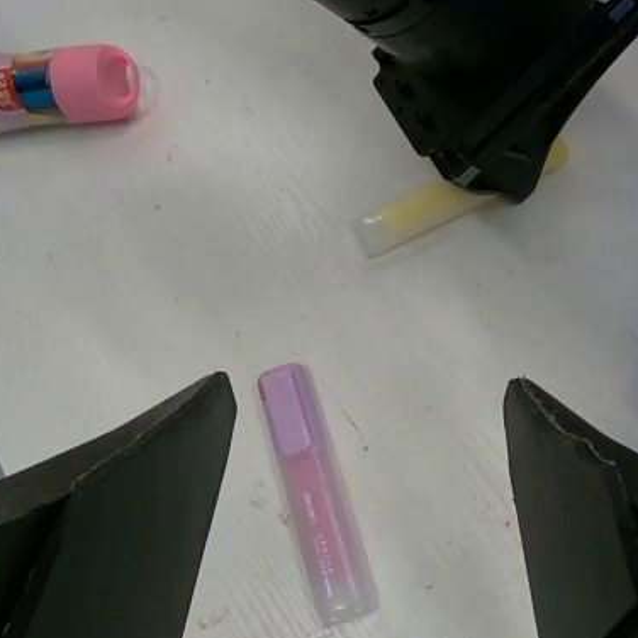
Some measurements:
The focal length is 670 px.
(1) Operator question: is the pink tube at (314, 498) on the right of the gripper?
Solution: Nope
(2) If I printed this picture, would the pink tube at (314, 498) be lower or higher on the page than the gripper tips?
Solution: Lower
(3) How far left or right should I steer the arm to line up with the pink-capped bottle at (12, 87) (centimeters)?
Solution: Left: 21.3 cm
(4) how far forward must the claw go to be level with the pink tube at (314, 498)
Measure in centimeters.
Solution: 4.5 cm
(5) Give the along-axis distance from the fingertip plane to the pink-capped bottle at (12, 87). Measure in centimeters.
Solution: 25.5 cm
